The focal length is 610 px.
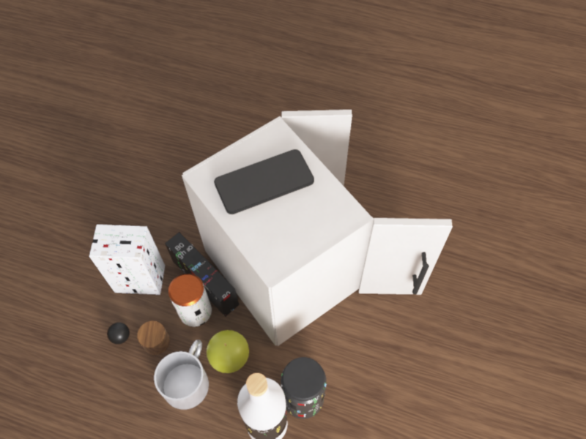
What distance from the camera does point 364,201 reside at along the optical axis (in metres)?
1.368

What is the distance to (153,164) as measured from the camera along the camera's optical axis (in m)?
1.423

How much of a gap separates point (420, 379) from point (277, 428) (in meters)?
0.315

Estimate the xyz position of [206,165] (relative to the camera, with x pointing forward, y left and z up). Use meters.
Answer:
(1.061, 0.149, 0.093)

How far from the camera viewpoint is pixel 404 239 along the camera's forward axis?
3.424 feet

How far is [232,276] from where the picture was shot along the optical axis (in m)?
1.188

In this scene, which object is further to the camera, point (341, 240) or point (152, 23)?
point (152, 23)

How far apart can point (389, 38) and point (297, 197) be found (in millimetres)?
764

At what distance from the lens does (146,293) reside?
4.155 ft

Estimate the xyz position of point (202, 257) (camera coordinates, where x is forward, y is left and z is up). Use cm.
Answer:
(120.9, 17.8, -7.6)

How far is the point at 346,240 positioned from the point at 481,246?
17.39 inches

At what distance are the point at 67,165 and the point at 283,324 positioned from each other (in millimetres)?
666

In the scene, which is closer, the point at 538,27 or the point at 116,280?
the point at 116,280

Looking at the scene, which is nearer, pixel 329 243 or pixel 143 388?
pixel 329 243

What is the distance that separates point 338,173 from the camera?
4.196ft

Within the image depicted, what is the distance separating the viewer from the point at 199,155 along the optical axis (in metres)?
1.433

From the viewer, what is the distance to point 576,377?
1.176 metres

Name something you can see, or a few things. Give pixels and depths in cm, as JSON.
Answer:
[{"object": "mug", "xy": [182, 378], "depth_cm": 117.9}, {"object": "jar", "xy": [303, 387], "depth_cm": 102.3}]
